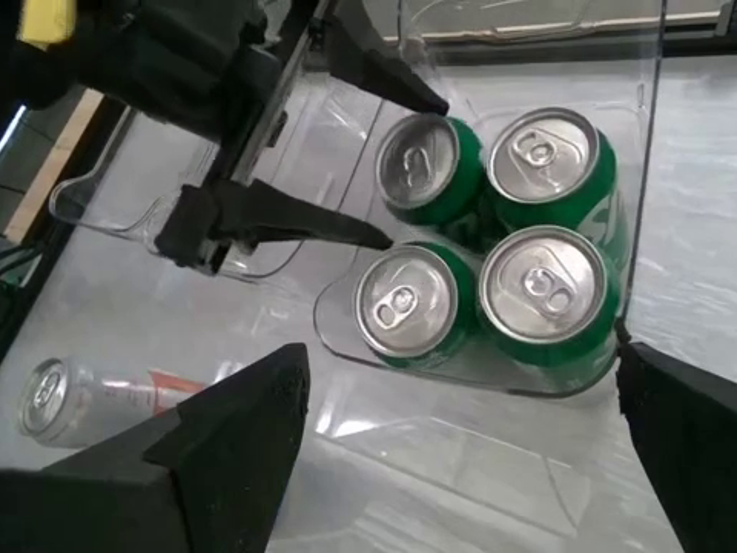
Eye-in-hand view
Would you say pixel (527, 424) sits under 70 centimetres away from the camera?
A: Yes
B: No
A
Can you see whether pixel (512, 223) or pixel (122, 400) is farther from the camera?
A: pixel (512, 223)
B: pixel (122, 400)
B
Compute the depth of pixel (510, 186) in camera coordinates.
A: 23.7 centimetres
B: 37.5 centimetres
A
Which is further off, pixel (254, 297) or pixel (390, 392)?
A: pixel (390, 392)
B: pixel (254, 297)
B
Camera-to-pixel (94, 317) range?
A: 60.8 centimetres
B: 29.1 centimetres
A
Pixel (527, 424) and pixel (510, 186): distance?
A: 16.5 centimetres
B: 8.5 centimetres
A
